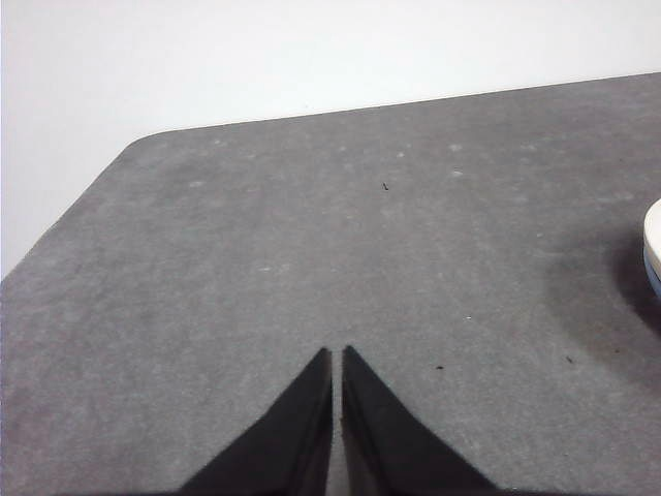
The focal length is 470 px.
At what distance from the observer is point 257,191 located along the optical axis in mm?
502

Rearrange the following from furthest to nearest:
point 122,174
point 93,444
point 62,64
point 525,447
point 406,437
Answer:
point 62,64 > point 122,174 > point 93,444 > point 525,447 > point 406,437

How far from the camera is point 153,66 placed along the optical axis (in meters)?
0.66

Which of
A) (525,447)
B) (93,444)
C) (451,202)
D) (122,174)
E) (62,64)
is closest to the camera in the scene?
(525,447)

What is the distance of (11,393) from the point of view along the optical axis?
291 millimetres

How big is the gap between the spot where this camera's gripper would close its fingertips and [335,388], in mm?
151

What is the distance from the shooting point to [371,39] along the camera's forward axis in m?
0.65

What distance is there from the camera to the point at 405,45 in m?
0.66

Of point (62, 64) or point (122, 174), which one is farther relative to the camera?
point (62, 64)

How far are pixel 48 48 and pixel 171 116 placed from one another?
0.18 metres

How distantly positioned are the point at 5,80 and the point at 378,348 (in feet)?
2.23

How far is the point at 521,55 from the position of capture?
2.195 ft

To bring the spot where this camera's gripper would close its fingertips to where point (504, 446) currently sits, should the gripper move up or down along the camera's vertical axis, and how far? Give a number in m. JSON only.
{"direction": "down", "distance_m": 0.066}

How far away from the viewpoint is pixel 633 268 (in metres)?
0.33

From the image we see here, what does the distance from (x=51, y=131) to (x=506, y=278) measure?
0.68m

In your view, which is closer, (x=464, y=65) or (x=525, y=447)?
(x=525, y=447)

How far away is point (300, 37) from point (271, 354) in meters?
0.50

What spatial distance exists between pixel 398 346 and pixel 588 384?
4.10 inches

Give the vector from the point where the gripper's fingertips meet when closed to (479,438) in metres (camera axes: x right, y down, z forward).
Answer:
(0.068, 0.064, 0.108)

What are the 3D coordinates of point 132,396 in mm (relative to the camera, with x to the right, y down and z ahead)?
(-121, 87, 278)

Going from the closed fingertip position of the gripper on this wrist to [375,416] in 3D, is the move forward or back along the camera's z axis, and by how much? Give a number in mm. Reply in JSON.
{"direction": "back", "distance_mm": 37}

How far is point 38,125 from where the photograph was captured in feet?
2.26

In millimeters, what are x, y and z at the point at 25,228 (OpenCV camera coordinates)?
(-510, -32, 767)

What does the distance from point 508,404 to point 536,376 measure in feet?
0.09

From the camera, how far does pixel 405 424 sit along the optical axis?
8.4cm

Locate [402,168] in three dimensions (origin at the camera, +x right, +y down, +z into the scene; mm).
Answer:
(70, -87, 511)

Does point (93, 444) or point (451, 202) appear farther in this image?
point (451, 202)
